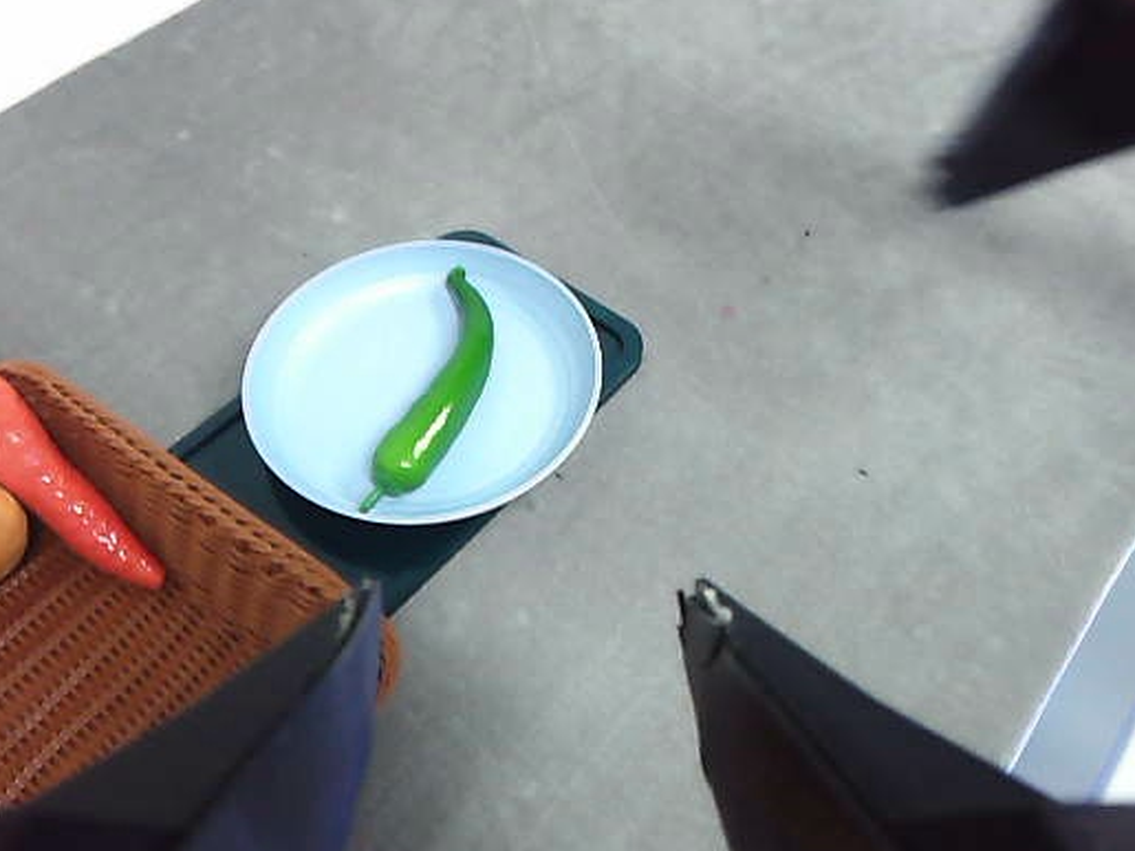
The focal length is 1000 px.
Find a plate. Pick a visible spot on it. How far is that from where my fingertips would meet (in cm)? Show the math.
Where the fingertips would meet: pixel (533, 615), depth ≈ 13.3 cm
Plate: pixel (358, 340), depth ≈ 60.0 cm
Ahead = object depth - fingertip depth = 60.0 - 13.3 = 46.7 cm
Right of the fingertips ≈ -10.6 cm
Down from the fingertips ≈ -7.1 cm
Total distance = sqrt(ahead^2 + right^2 + down^2) = sqrt(46.7^2 + (-10.6)^2 + (-7.1)^2) = 48.4 cm
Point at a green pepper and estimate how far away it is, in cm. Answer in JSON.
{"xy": [417, 444], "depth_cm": 53.0}
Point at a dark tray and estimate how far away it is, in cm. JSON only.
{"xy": [397, 556], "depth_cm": 51.3}
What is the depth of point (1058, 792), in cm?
44.6
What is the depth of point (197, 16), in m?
0.806
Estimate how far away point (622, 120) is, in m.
0.720
